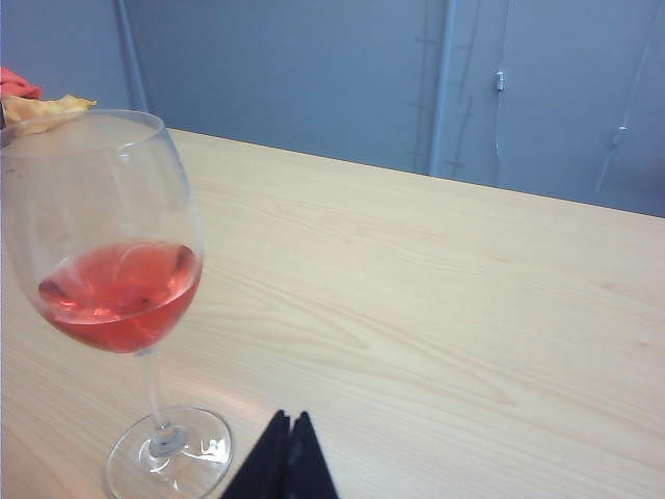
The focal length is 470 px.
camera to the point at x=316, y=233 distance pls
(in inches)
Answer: The point at x=316, y=233 sits about 21.0 inches away.
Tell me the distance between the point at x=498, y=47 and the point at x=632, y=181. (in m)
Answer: That's roughly 0.632 meters.
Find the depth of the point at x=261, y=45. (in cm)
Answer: Approximately 200.9 centimeters.
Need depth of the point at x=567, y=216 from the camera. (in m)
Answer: I'd say 0.567 meters.
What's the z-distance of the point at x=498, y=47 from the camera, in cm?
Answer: The depth is 160.1 centimeters.
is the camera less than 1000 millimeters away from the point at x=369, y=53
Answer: no
